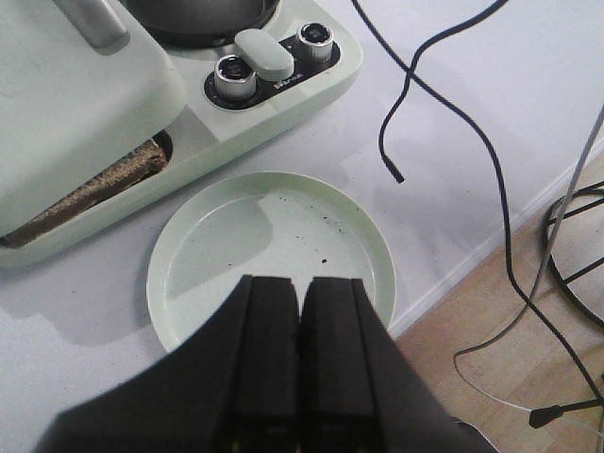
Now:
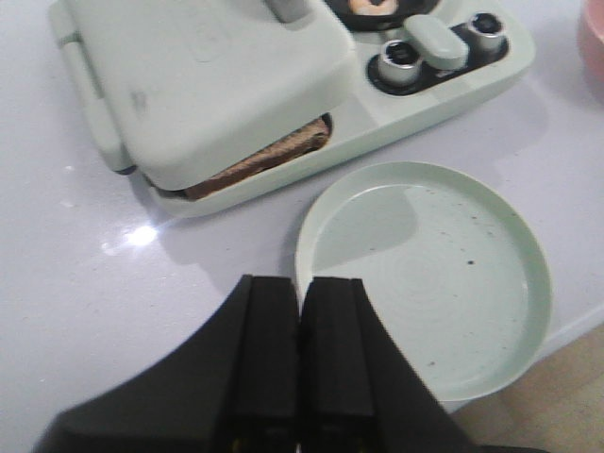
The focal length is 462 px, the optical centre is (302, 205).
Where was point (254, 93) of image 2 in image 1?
[66, 125]
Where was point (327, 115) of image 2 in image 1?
[162, 136]
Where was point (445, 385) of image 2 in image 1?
hidden
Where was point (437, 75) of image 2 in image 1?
[274, 86]
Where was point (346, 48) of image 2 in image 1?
[165, 69]
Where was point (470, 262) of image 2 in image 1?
[324, 261]
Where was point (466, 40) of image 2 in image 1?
[296, 50]
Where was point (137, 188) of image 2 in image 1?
out of view
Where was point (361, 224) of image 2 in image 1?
[218, 241]
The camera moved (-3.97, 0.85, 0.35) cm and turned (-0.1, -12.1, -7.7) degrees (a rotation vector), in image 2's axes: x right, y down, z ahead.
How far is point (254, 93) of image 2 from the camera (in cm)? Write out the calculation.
Same point in image 1: (66, 125)
Lens distortion: small
Corrected for the turn = (66, 125) rotated by (0.1, 12.1, 7.7) degrees = (190, 108)
Parallax in x = 190 - 254 = -64 px
Pixels from centre = 190 - 302 = -112 px
Depth = (focal length × move right - pixels from centre × move ahead) / parallax = (462 × (-3.97) - (-112) × 0.35) / (-64) = (-1834.14 - (-39.2)) / (-64) = -1794.94 / (-64) = 28.0 cm
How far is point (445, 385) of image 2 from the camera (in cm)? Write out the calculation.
Same point in image 1: hidden, so can't triangulate
Estimated depth ≈ 31.5 cm
